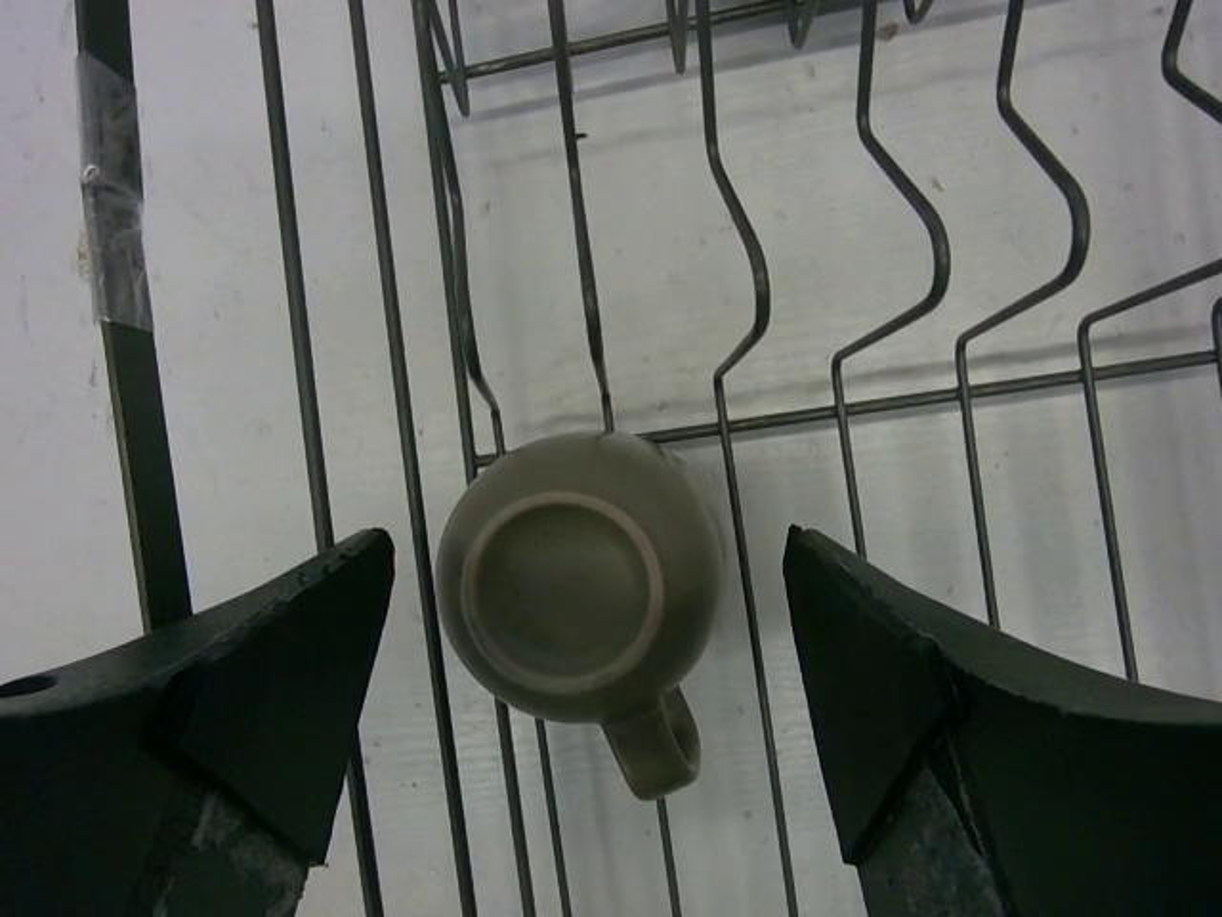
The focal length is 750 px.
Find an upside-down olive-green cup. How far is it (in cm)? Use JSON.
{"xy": [577, 602], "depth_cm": 14.6}
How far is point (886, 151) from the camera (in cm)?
21.2
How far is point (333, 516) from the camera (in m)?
0.236
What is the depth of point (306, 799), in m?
0.115
